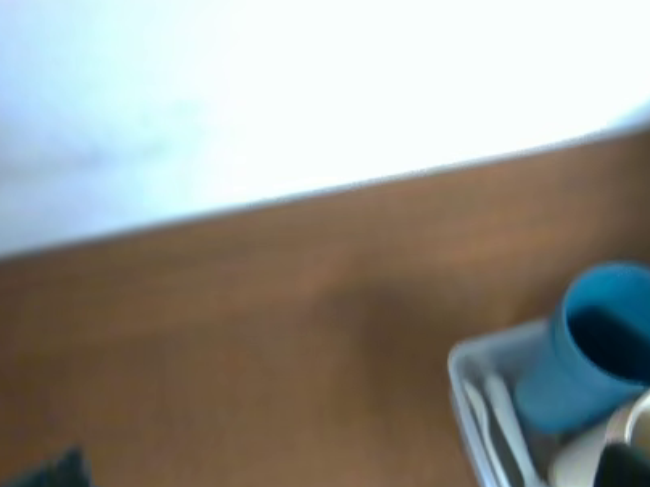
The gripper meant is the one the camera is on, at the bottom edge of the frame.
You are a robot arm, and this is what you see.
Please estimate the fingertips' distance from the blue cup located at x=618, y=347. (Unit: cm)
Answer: The fingertips are 41.1 cm from the blue cup located at x=618, y=347.
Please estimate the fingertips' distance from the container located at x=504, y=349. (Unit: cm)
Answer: The fingertips are 41.4 cm from the container located at x=504, y=349.
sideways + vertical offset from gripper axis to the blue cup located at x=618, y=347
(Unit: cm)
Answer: In the gripper's own frame, pointing the fingers straight at the blue cup located at x=618, y=347 calls for a shift of 22.6 cm right and 16.7 cm down.
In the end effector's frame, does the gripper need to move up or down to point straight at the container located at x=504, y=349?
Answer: To aim directly at the container located at x=504, y=349, the end effector must shift, in its own frame, down.
